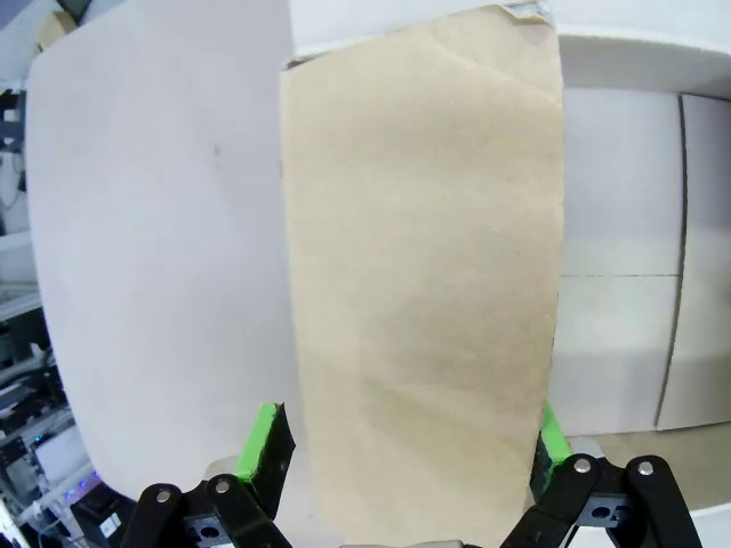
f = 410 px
How do pixel <252, 228> and pixel <415, 436> compare, which is closer to the camera?
Answer:
Pixel <415, 436>.
So which is further, pixel <621, 230> or pixel <543, 345>?
Answer:
Pixel <621, 230>.
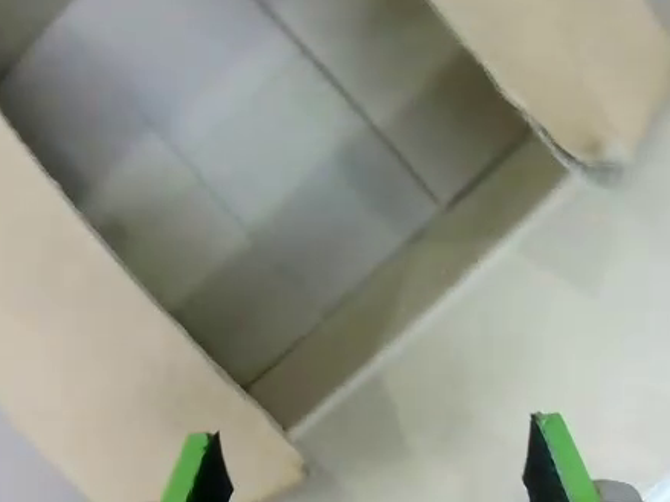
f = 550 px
How do pixel <350, 373> and pixel <37, 395> compare, which is closer to the camera?
Answer:
Pixel <37, 395>.
So which is further, pixel <148, 421> or pixel <458, 368>?
Answer:
Pixel <458, 368>.
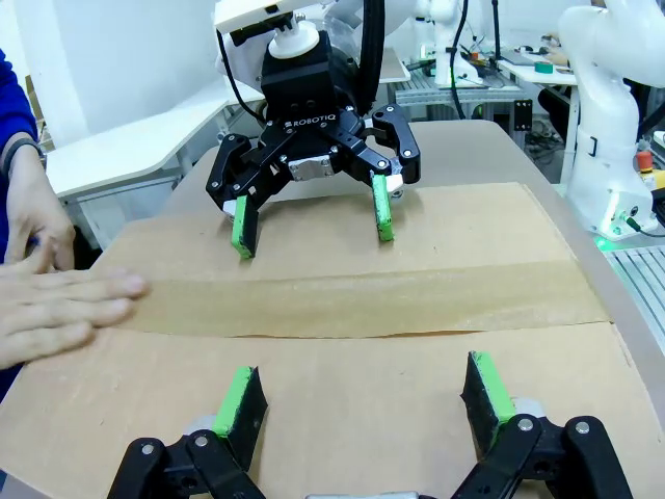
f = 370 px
How do pixel <76, 55> and pixel <497, 309> compare, which is closer to the camera?
Answer:
Pixel <497, 309>.
So which is further, pixel <142, 133> or pixel <640, 291>?
Answer:
Pixel <142, 133>.
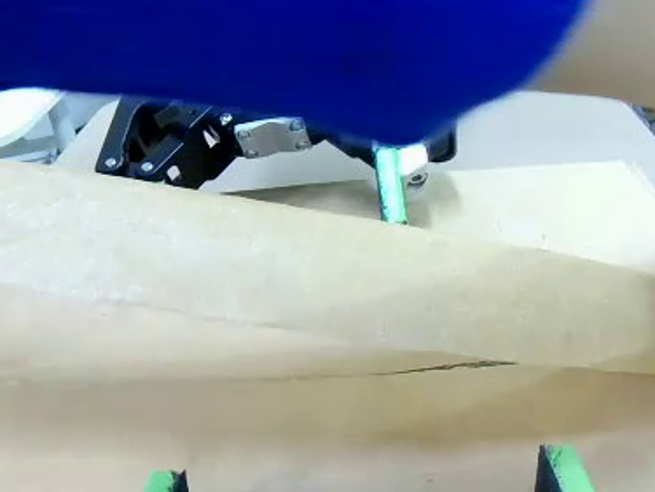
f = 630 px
How do pixel <556, 114> and pixel <13, 136> compare, which is closer to the camera?
Answer:
Pixel <556, 114>.
So which is further, pixel <558, 154> or pixel <645, 468>?
Answer:
Pixel <558, 154>.
